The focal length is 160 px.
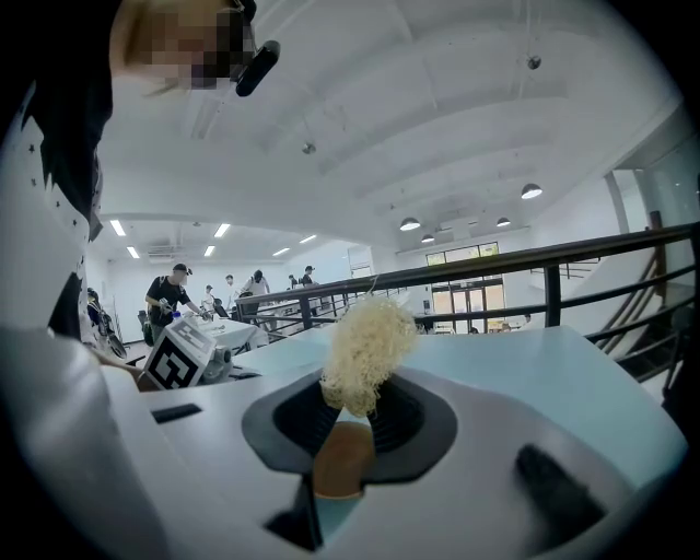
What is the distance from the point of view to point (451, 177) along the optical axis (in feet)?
12.27

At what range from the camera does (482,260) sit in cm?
55.2

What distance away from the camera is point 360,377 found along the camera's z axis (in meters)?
0.07

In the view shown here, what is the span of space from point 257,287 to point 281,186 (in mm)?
2335

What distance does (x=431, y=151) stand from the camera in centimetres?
300.7

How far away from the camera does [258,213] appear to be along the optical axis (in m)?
2.80

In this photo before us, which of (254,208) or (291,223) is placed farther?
(291,223)

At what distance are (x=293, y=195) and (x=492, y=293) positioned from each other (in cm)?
795.8

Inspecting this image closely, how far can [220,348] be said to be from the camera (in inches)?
7.09

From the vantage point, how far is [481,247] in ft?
17.21

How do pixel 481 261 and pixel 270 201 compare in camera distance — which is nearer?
pixel 481 261

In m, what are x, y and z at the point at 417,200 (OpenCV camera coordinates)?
(2.008, -2.486, 4.710)

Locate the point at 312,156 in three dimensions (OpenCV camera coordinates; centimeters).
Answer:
(-84.6, -257.3, 294.8)

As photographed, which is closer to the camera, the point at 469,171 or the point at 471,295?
the point at 469,171

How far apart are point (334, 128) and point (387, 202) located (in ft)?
10.16

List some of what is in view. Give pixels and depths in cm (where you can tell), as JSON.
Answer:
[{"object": "bowl", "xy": [341, 459]}, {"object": "scrubber", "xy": [366, 350], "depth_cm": 7.3}]

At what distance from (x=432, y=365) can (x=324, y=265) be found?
6.04 m

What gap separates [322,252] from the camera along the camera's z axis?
6.24 meters
